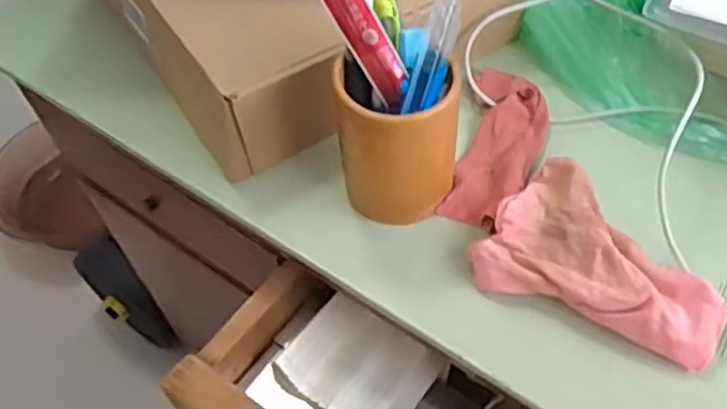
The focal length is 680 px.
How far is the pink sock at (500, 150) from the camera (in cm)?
51.7
